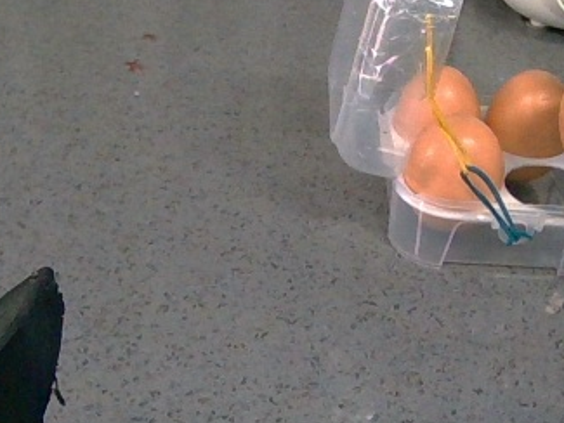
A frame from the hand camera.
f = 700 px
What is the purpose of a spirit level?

A spirit level is used to check whether a surface is horizontal or vertical.

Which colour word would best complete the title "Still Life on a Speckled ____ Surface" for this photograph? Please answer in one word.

Grey

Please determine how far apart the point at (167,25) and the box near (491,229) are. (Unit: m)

Approximately 0.323 metres.

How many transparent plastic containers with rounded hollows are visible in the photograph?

One container

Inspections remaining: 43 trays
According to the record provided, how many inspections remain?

43 trays

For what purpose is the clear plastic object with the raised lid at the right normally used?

Storing and carrying eggs

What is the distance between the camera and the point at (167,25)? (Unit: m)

Approximately 0.521 metres.

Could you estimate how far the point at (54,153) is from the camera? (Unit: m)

Approximately 0.372 metres.

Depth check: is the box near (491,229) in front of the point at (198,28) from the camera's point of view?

Yes.

